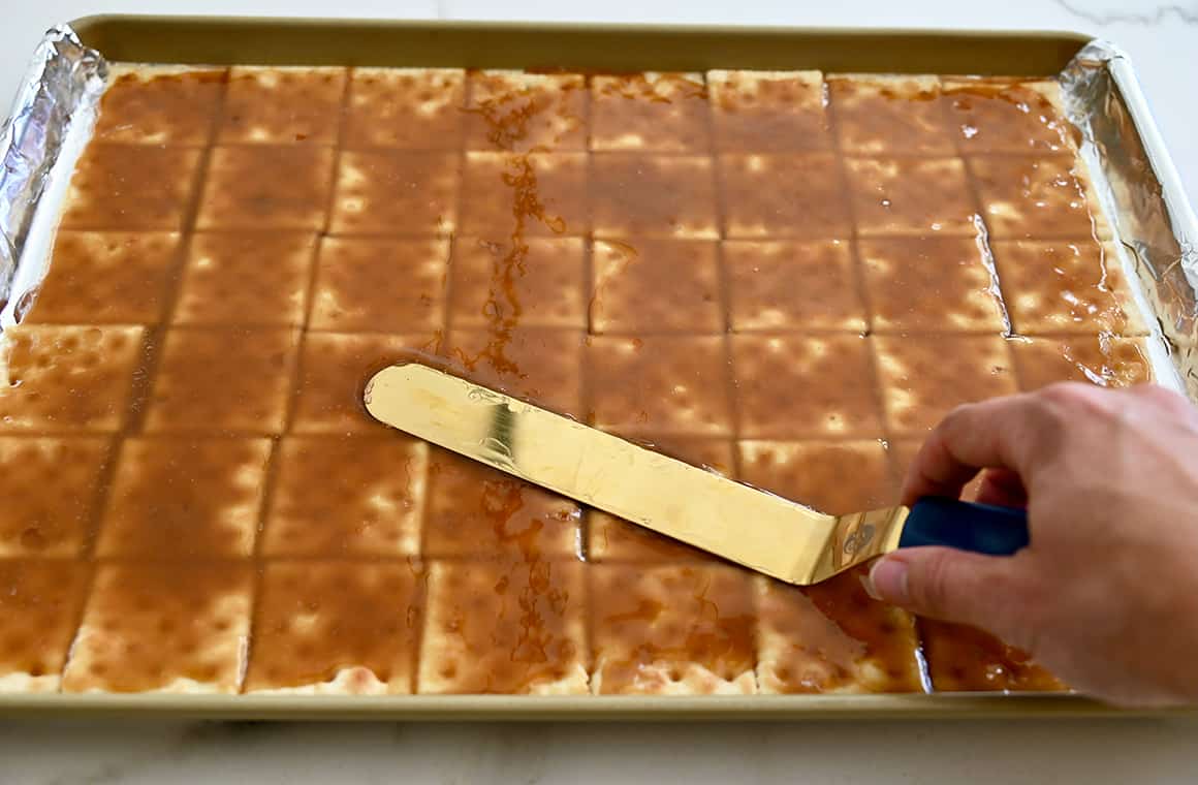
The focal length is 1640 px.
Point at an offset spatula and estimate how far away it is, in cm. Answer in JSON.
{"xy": [671, 483], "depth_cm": 55.1}
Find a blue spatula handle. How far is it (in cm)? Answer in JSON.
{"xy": [966, 526], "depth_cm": 49.0}
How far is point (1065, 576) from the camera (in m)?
0.449
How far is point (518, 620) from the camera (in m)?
0.528
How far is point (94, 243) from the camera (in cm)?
61.2
